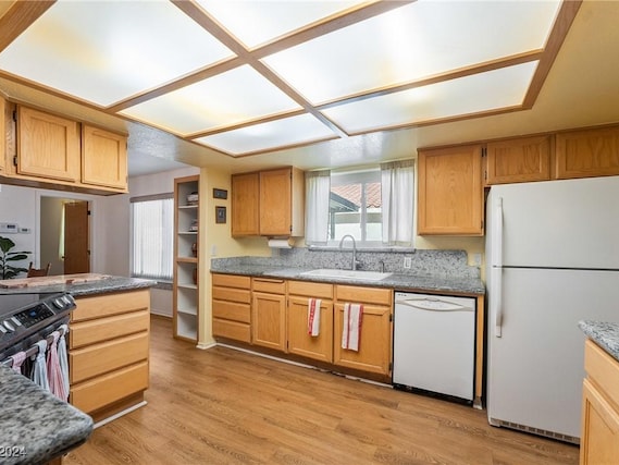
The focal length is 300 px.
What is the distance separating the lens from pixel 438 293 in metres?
2.29

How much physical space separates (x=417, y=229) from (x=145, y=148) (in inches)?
99.9

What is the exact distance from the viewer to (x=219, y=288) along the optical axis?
341 cm

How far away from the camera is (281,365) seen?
2933 millimetres

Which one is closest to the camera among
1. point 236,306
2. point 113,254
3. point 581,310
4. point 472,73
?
point 472,73

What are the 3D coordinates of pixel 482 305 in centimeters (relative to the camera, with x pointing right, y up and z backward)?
(128, -54, -217)

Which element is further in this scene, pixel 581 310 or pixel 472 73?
pixel 581 310

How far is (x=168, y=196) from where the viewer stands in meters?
4.61

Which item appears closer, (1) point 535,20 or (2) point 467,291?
(1) point 535,20

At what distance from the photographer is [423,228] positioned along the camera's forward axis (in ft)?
8.50

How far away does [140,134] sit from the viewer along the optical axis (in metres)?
2.31

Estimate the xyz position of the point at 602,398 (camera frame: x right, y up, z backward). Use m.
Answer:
(1.08, -0.61, -1.08)

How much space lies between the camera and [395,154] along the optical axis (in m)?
2.85

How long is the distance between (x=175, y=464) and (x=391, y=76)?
2.34 meters

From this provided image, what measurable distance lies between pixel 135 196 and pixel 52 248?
9.15 feet

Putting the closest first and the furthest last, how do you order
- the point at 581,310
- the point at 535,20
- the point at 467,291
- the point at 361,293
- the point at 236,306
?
the point at 535,20
the point at 581,310
the point at 467,291
the point at 361,293
the point at 236,306

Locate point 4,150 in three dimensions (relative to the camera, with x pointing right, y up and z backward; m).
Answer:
(-1.74, 0.47, -1.72)

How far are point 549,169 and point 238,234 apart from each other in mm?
3108

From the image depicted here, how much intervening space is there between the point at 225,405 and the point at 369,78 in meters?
2.35

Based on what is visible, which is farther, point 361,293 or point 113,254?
point 113,254

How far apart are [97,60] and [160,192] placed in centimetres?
360

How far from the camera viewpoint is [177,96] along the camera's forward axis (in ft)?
5.63

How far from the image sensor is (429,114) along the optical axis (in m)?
1.93
